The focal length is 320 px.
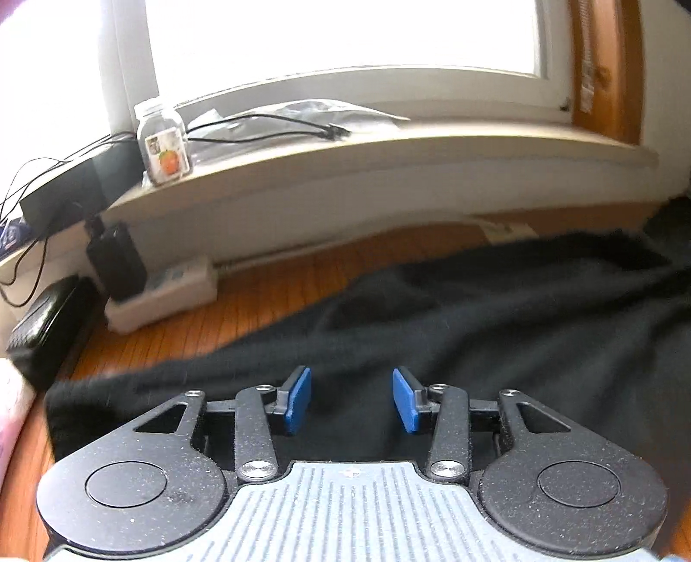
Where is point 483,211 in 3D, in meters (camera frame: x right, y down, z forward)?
(0.164, -0.103, 0.380)

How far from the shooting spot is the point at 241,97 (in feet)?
1.079

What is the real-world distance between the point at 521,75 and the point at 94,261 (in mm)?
597

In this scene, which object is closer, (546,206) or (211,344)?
(211,344)

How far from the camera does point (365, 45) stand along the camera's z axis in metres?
0.340

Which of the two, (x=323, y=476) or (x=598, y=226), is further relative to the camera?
(x=598, y=226)

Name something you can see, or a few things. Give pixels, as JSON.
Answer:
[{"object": "black garment", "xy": [497, 311]}]

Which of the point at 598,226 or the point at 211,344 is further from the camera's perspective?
the point at 598,226

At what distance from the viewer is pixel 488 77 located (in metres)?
0.359

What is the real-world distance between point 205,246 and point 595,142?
51.2cm

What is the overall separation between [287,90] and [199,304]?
0.893 ft

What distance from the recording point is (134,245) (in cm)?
27.3

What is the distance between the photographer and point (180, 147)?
253 millimetres

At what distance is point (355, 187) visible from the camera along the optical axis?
1.076 feet

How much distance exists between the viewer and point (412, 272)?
27.9 cm

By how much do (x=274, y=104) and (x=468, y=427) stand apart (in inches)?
15.68

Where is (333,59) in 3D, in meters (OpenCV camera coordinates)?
(-0.026, -0.306, 0.346)

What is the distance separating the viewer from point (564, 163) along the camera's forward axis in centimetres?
35.4
